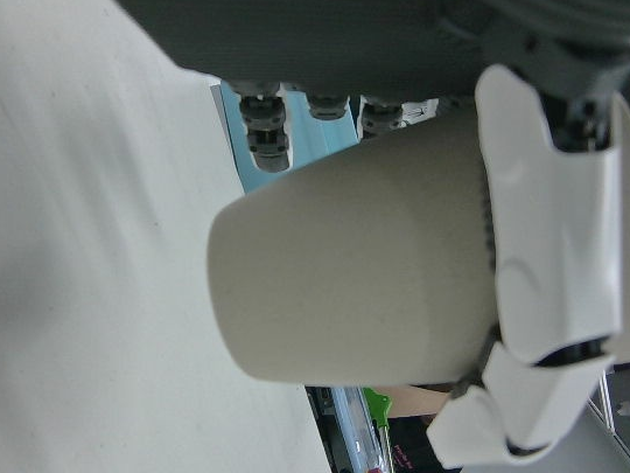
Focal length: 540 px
straight-line distance the cup wall @ [359, 277] to the spot at pixel [190, 229]:
10.6 in
the spot at pixel [497, 11]/the cup wall @ [359, 277] farther from lens:
the cup wall @ [359, 277]
range to the spot at pixel [190, 229]:
14.3 in
camera-to-spot at pixel [63, 410] distance:
7.7 in
the spot at pixel [19, 181] range from camera:
8.0 in
estimated depth of the spot at pixel [221, 467]:
12.5 in
